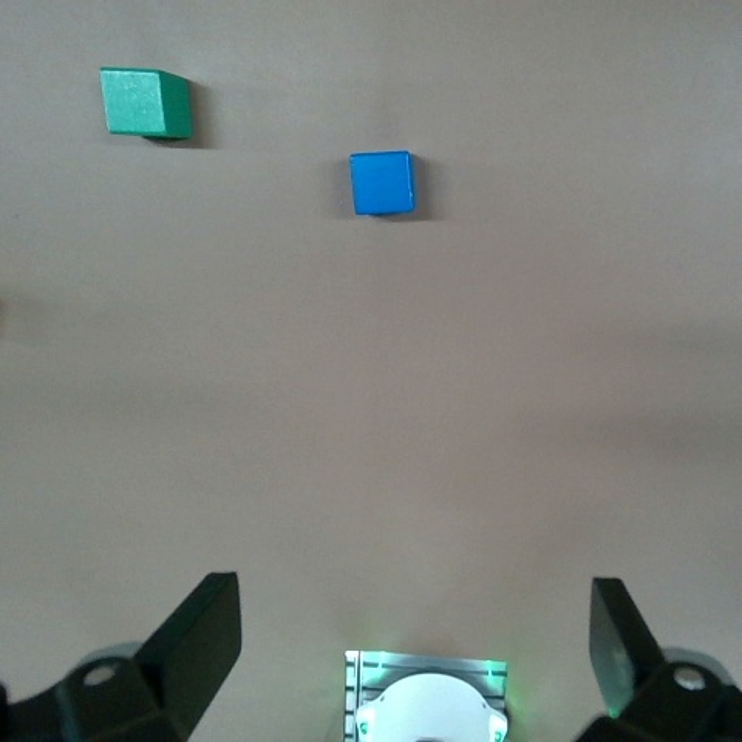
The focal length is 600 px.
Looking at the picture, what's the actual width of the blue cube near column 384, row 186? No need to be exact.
0.05 m.
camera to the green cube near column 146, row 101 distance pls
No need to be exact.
0.48 m.
